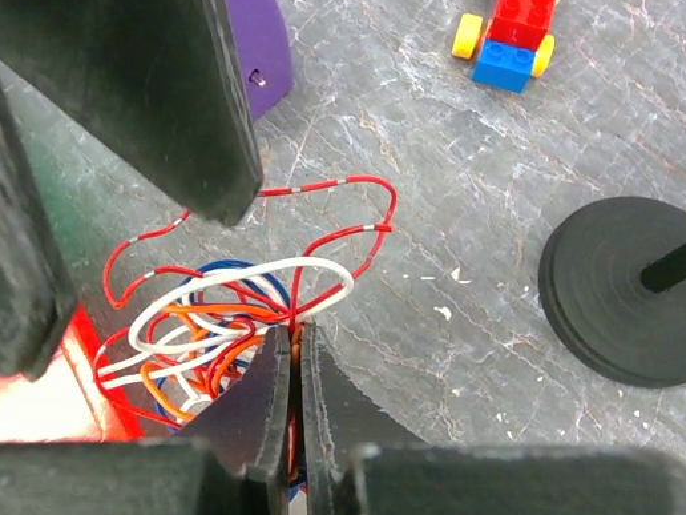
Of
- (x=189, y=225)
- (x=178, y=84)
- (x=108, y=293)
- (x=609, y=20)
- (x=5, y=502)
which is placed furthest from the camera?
(x=609, y=20)

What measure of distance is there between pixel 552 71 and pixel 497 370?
0.706 feet

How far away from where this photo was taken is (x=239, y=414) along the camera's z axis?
0.284 feet

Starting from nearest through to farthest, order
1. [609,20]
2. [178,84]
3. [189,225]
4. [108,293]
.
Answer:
[178,84], [108,293], [189,225], [609,20]

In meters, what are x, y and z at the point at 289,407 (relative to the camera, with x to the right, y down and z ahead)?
(-0.009, 0.026, 0.098)

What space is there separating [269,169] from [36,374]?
316 mm

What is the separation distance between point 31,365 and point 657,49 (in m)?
0.470

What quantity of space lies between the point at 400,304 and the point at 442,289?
27 millimetres

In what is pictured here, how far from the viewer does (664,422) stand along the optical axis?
328 millimetres

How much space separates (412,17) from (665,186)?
0.204m

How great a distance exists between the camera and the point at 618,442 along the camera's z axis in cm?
32.2

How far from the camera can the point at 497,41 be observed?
1.155 feet

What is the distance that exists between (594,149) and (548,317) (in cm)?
12.3

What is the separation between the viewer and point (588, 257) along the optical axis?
34.1 cm

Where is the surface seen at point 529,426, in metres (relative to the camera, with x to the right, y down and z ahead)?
(0.102, 0.093, 0.322)

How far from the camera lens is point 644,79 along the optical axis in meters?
0.411

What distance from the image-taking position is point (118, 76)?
10.0 cm

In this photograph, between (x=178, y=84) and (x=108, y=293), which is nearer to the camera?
(x=178, y=84)

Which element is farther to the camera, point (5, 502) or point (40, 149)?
point (40, 149)

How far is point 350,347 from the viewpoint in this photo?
0.330m

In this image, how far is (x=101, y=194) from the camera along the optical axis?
0.353 m

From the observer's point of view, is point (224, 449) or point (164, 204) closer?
point (224, 449)

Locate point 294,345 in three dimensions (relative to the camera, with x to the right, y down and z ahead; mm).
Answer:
(-11, 20, 128)
